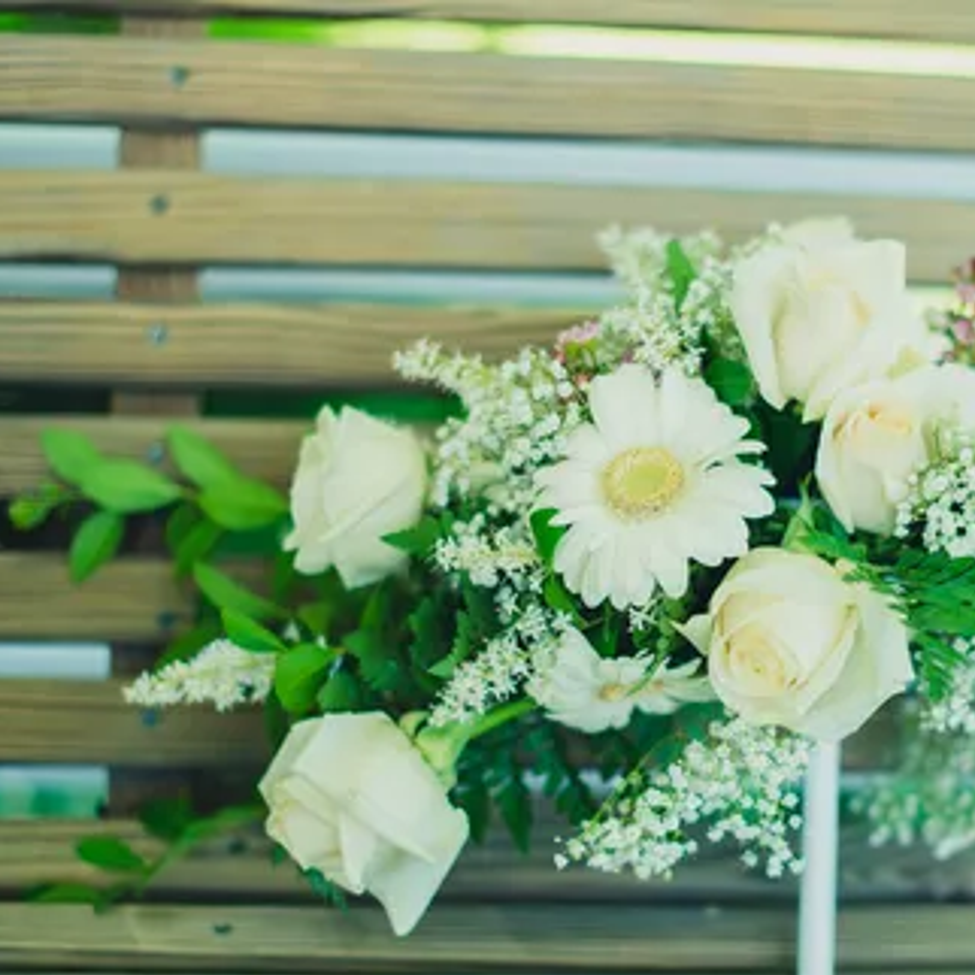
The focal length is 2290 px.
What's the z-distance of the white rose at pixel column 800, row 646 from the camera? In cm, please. 76.5 cm
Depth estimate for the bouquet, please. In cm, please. 82.4 cm
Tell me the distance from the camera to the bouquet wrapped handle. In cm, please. 90.2 cm
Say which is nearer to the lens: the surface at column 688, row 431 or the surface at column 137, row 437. The surface at column 688, row 431
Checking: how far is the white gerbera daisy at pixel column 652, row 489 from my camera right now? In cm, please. 79.1 cm
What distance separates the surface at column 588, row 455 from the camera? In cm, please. 79.4 cm
